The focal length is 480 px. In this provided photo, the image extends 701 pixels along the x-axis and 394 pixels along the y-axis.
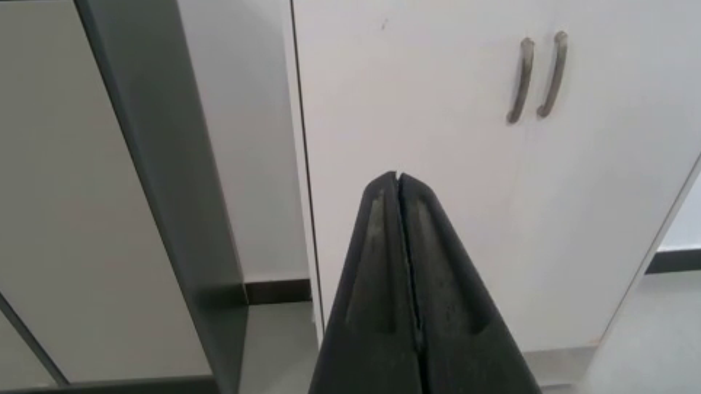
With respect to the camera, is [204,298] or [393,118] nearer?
[393,118]

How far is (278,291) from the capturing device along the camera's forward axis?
3.144ft

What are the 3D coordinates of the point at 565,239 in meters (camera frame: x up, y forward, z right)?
(-0.053, 0.584, 0.268)

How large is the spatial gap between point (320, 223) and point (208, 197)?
250mm

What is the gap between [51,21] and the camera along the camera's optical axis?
389mm

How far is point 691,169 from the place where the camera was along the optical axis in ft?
1.744

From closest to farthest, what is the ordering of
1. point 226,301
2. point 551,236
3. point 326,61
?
point 326,61 < point 551,236 < point 226,301

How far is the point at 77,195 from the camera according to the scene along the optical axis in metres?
0.498

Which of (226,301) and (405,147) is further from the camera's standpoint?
(226,301)

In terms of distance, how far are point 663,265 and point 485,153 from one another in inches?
30.13

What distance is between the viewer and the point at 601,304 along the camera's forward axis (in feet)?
2.230

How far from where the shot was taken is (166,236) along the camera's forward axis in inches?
21.43

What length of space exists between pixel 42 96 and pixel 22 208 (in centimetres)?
14.4

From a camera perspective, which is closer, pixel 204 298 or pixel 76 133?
pixel 76 133

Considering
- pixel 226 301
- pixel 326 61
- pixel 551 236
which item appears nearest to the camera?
pixel 326 61

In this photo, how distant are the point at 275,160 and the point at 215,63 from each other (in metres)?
0.178

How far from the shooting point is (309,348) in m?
0.884

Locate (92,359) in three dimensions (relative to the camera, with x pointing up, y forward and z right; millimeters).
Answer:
(-232, 671, -367)

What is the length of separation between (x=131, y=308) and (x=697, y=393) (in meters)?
0.934

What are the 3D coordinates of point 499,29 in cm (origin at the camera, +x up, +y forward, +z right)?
(14.5, 41.2, 13.0)

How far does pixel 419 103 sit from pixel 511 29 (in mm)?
102

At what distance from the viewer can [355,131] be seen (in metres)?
0.468

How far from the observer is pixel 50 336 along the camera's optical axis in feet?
2.073
